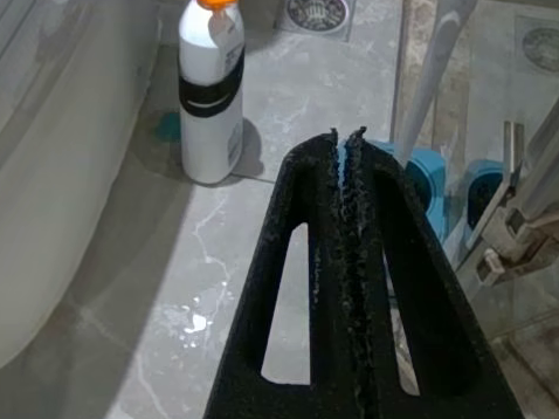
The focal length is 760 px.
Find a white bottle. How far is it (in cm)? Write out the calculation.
Location: (213, 49)
Edges: (180, 78), (241, 78)
Size in the image = 241 − 180 = 61 px
Physical size ≈ 5.4 cm
Distance from the camera = focal length × physical size ÷ size in the image = 760 × 5.4 ÷ 61 = 67.3 cm
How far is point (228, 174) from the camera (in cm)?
79.2
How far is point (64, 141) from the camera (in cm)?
64.4
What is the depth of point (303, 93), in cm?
86.1
